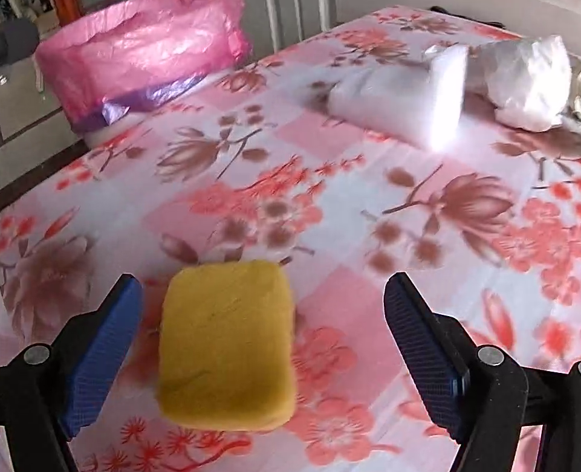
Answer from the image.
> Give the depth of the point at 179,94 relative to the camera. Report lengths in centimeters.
It's 32.6cm away.
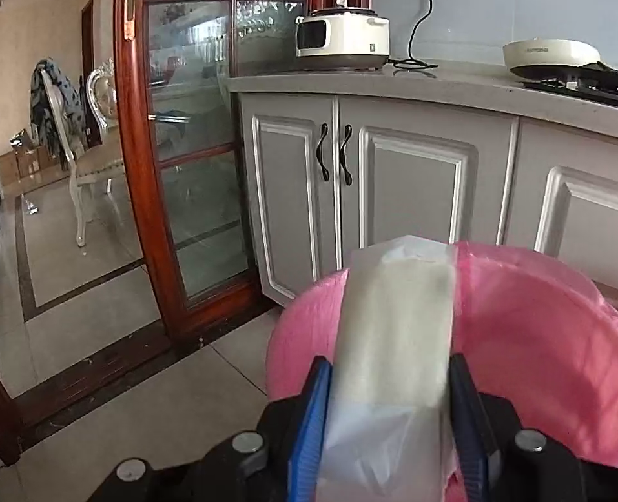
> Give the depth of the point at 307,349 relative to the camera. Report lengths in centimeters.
It's 25.4cm away.
